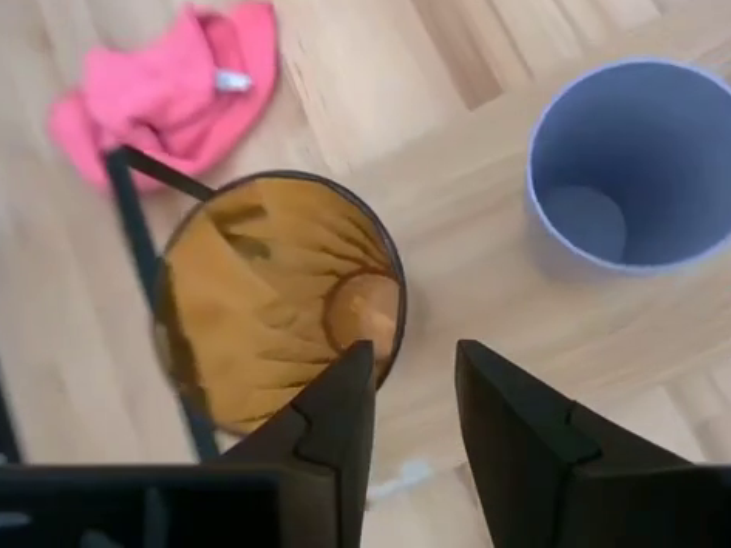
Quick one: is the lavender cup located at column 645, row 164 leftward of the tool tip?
no
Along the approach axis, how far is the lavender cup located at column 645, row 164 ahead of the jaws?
approx. 0.144 metres
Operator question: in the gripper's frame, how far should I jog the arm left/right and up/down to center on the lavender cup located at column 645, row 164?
right by 0.117 metres and up by 0.022 metres
